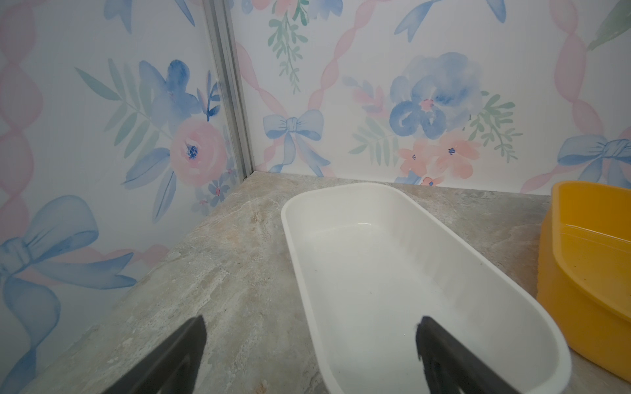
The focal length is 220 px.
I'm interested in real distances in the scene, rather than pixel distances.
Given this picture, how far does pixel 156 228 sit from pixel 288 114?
0.326 metres

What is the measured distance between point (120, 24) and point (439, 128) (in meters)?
0.514

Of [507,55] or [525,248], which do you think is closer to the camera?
[525,248]

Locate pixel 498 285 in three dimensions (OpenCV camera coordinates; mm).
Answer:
(154, 63, 180)

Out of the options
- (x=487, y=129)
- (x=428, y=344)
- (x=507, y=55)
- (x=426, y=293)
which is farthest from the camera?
(x=487, y=129)

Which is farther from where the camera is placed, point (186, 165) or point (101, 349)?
point (186, 165)

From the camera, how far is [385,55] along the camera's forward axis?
396 millimetres

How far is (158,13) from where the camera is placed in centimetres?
32.6

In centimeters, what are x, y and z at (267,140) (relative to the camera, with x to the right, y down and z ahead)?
(-10.4, -14.0, 53.1)

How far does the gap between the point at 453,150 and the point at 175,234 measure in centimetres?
54.4

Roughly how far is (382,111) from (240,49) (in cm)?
31.4

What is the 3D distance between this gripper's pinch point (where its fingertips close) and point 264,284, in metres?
0.180

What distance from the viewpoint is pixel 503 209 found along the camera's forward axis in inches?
14.45

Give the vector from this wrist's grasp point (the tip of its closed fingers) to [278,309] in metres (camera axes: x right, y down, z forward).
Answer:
(-0.033, 0.055, 0.140)

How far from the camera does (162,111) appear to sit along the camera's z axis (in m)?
0.346

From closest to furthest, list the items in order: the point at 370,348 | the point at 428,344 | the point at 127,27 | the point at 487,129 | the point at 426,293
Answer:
the point at 428,344 → the point at 370,348 → the point at 426,293 → the point at 127,27 → the point at 487,129

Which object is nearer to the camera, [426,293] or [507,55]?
[426,293]

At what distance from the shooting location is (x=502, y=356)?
6.98 inches

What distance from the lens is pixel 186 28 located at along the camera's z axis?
375 millimetres

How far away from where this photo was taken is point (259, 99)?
492 mm

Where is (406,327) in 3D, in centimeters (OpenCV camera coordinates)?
(9.2, 11.3, 21.3)

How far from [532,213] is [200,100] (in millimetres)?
603

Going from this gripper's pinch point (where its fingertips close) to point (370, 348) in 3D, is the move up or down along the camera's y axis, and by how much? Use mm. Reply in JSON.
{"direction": "down", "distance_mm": 72}

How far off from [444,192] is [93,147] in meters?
0.536

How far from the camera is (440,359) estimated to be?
0.253ft

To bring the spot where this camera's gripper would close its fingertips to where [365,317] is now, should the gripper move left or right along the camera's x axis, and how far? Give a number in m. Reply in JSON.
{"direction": "right", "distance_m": 0.057}

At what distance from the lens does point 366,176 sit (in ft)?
1.648
